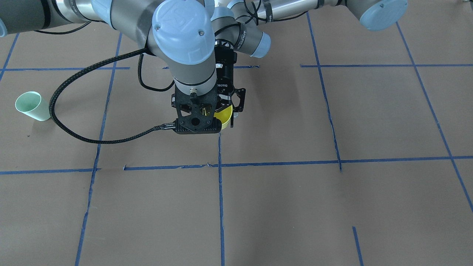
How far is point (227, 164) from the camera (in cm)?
83.7
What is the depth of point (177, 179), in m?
0.811
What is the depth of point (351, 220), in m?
0.780
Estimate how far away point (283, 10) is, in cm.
81.4
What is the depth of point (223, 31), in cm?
67.9
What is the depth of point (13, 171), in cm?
80.0
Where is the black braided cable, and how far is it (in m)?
(166, 126), 0.446 m
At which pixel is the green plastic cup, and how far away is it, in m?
(34, 105), 0.822 m
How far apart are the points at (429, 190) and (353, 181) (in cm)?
24.6
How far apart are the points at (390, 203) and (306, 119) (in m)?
0.380
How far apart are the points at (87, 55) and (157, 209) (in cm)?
67.1
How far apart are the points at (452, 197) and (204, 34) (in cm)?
94.6
